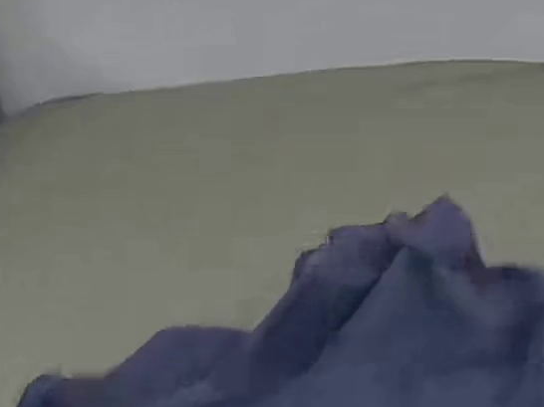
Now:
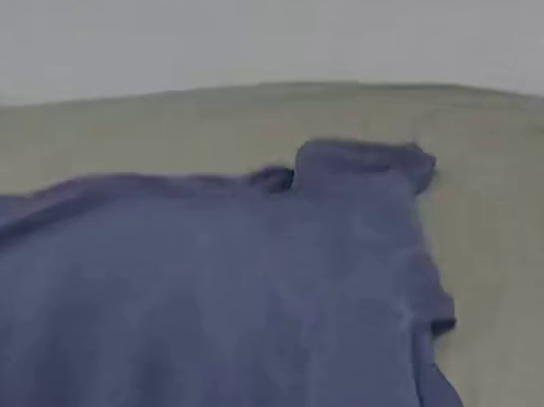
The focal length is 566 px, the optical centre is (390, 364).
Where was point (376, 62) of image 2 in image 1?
[507, 40]
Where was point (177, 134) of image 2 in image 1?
[327, 131]
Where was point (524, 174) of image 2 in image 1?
out of view
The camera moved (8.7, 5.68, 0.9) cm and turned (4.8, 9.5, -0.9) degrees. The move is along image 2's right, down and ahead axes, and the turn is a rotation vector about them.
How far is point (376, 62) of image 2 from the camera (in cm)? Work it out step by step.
Same point in image 1: (507, 40)
Lens distortion: too large to triangulate
Depth: about 91.2 cm
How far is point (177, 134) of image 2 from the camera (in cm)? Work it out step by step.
Same point in image 1: (327, 131)
Lens distortion: too large to triangulate
Depth: about 64.5 cm
